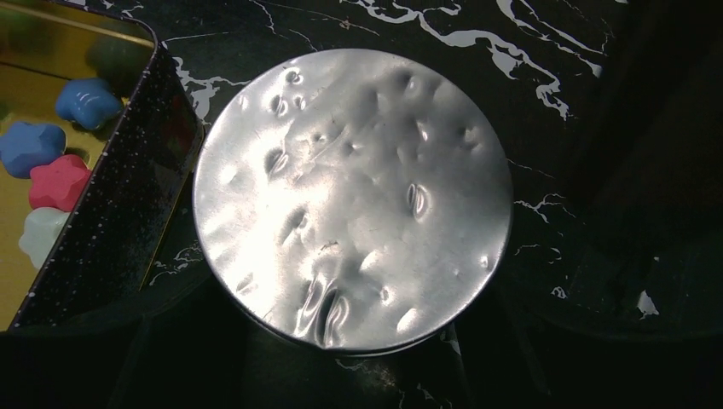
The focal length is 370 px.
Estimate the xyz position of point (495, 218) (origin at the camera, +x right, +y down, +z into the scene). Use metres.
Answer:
(0.033, 0.002, 0.085)

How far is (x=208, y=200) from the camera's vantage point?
85 millimetres

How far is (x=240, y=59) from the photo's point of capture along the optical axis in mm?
185

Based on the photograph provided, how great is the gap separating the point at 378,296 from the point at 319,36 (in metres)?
0.16

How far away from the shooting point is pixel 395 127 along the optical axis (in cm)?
9.1

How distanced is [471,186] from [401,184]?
1.7 cm

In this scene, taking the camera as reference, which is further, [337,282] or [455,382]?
[337,282]

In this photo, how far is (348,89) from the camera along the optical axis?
9.3 cm

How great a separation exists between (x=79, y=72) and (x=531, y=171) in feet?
0.69

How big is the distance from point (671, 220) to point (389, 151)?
0.06 m

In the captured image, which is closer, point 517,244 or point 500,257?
point 500,257

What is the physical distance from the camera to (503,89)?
0.649 feet

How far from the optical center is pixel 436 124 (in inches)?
3.61

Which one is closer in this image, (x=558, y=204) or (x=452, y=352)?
(x=452, y=352)

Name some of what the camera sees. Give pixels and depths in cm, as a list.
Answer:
- round silver tin (353,200): 8.5 cm

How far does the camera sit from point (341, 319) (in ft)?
0.26

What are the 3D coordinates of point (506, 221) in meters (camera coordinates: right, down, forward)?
(0.035, 0.003, 0.085)

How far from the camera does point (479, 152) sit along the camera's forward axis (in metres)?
0.09
